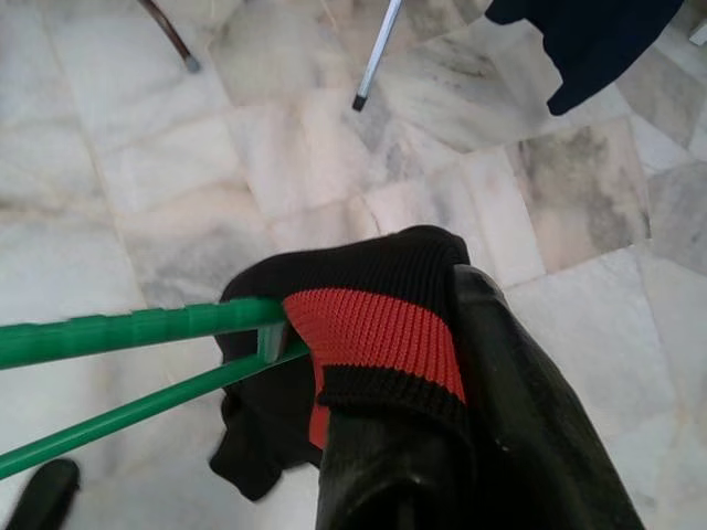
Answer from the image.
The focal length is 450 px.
**Is point (503, 277) nearer to the camera than point (666, 136), or the other way round?
a: point (666, 136)
b: point (503, 277)**
b

**Give me the range from the camera to point (139, 278).
a: 76.1 cm
b: 112.6 cm**
a

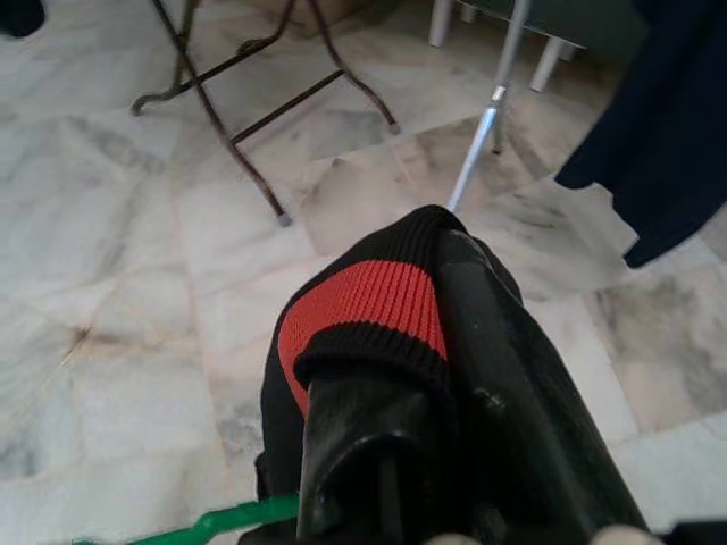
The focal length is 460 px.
**Is point (414, 252) nearer to the camera than point (208, 497), or the other way round?
a: point (208, 497)
b: point (414, 252)**
b

**Give me the range from the camera to point (328, 235).
a: 67.3 cm
b: 162.5 cm
c: 104.6 cm**
c

